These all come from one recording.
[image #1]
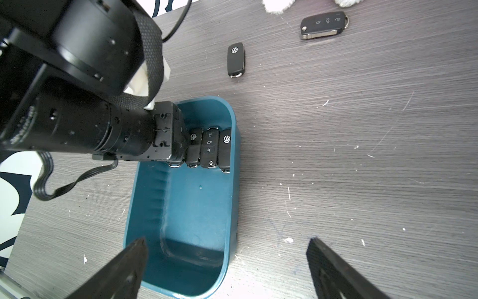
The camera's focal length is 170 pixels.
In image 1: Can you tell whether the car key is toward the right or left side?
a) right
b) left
a
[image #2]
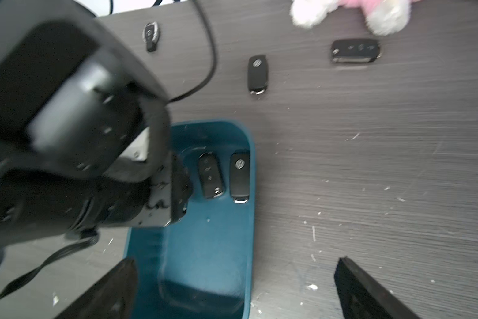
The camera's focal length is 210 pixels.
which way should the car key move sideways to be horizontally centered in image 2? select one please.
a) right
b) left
b
